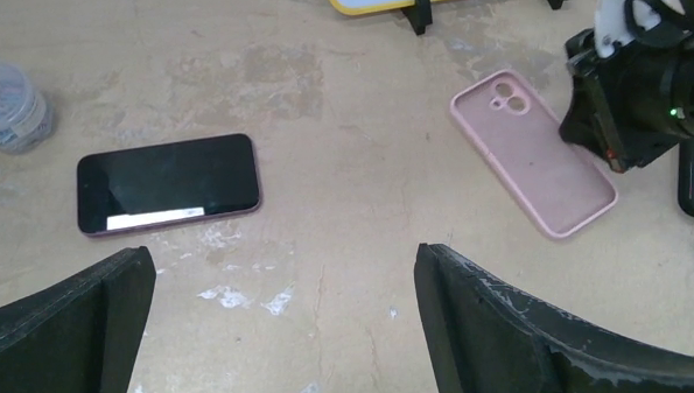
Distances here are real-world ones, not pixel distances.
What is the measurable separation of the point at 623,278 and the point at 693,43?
19.5cm

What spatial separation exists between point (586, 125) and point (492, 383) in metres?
0.36

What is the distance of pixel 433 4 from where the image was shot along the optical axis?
500 mm

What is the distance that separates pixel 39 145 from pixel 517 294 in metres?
0.43

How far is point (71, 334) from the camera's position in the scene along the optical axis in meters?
0.10

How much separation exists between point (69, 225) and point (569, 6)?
51.6 centimetres

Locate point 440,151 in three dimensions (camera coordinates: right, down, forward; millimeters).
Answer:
(80, -40, 443)

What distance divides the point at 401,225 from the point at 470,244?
0.06 metres

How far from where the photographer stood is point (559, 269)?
0.42m

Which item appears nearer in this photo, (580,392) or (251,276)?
(580,392)

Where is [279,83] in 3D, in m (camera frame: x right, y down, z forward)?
(-0.063, -0.104, 0.452)

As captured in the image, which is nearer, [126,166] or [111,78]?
[126,166]

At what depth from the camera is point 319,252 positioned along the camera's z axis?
1.316 ft

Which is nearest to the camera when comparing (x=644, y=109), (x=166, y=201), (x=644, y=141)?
(x=644, y=109)

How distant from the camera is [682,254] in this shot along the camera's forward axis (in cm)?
43.1

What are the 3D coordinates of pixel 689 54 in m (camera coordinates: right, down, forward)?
(0.195, -0.082, 0.295)

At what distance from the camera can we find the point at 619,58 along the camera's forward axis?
32.9cm

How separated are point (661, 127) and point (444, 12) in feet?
0.81

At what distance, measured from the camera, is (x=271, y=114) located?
440mm

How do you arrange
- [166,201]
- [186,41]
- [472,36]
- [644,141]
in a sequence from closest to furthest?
[644,141] < [166,201] < [186,41] < [472,36]

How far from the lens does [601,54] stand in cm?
32.8

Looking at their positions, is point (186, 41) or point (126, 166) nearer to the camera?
point (126, 166)

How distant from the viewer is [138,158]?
1.325ft
